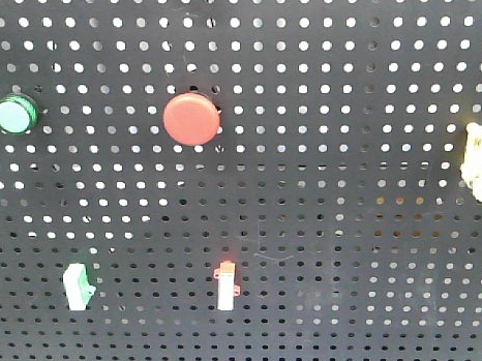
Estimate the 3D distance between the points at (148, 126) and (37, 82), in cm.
8.4
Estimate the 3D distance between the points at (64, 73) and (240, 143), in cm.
13.5
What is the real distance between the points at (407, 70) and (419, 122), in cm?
4.1
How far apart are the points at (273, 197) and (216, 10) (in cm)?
14.9
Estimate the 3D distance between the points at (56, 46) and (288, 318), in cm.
29.5
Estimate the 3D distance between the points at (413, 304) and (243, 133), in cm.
21.9
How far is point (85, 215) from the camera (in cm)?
41.5
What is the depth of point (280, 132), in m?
0.383
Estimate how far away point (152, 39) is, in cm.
35.0
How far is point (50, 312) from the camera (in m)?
0.463
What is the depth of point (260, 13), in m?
0.343
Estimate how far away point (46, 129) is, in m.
0.383
